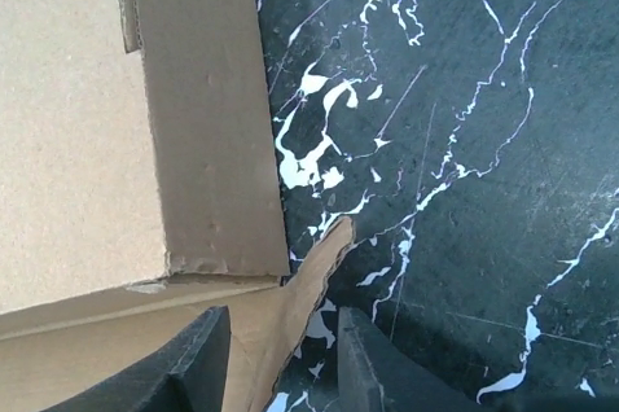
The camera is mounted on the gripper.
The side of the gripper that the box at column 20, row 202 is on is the left.
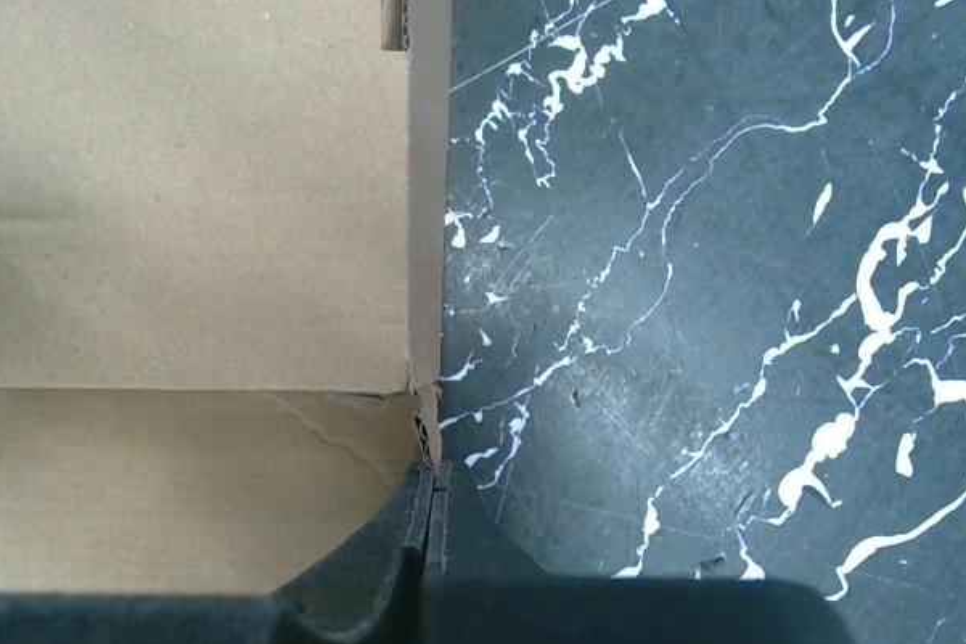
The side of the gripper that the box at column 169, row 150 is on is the left.
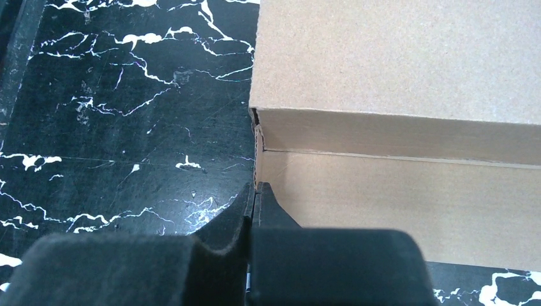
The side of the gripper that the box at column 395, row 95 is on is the right.
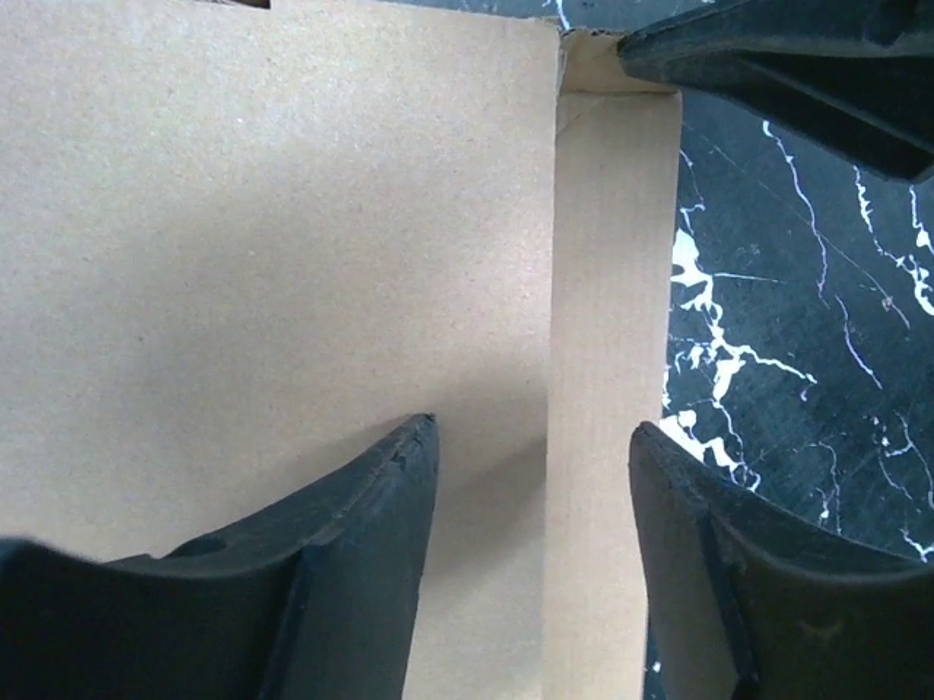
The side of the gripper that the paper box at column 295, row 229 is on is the left.
